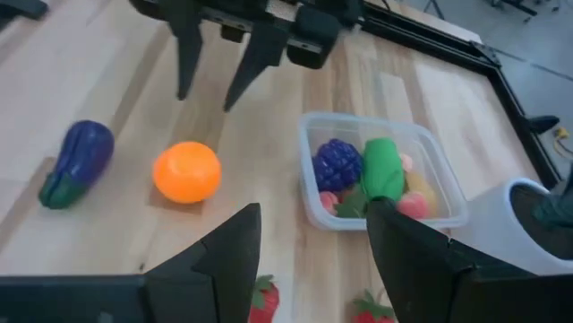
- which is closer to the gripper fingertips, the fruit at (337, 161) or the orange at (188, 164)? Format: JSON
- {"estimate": "orange"}
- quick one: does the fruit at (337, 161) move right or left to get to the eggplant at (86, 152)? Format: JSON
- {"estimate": "left"}
